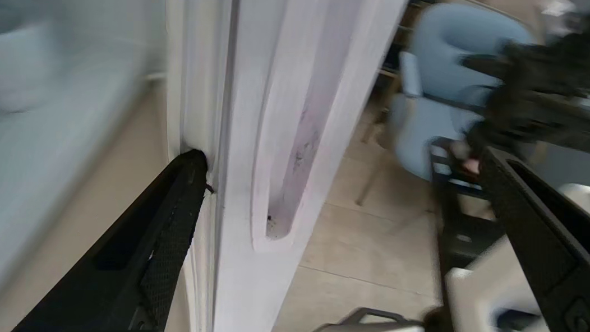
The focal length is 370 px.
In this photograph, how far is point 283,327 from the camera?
3.939ft

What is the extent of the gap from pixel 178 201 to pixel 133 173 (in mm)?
329

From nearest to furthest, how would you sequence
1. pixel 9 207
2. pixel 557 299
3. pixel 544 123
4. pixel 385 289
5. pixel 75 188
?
pixel 557 299 < pixel 9 207 < pixel 75 188 < pixel 544 123 < pixel 385 289

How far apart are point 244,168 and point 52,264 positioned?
28.5 centimetres

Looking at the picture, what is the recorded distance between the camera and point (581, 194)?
1.063 ft

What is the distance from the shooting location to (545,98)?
535 mm

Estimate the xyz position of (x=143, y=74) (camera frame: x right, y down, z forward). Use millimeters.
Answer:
(-187, -114, 464)

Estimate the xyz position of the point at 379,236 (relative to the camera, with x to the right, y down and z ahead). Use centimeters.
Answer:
(36.7, 30.6, 155.8)

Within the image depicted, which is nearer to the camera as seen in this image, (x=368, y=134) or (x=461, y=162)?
(x=461, y=162)

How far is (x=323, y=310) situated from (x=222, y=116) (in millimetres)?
1288

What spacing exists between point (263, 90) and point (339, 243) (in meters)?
1.432

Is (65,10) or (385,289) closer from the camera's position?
(65,10)

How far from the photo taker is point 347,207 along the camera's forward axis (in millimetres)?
1627

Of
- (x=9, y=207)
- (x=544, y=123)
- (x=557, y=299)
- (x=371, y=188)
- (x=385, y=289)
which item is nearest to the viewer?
(x=557, y=299)

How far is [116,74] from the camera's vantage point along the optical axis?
438mm

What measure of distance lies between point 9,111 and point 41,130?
36mm

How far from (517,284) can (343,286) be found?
101.9 cm

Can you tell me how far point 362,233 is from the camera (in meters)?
1.549

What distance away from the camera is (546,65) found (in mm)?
509

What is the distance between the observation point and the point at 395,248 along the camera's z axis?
1.541 m

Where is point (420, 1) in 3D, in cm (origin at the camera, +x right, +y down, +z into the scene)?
(58.4, -76.2, 167.5)

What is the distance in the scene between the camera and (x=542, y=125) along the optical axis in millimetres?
568
